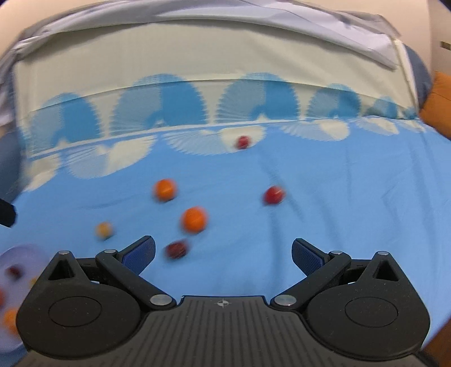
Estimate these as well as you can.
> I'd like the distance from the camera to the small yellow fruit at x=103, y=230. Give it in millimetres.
Around 285 mm.
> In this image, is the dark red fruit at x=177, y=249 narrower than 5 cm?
yes
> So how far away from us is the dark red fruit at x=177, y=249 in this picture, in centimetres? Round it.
Close to 25 cm.
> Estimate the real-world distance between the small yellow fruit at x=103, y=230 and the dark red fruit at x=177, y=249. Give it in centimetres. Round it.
Roughly 13 cm in a straight line.
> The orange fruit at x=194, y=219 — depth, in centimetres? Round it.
It's roughly 29 cm from the lens.
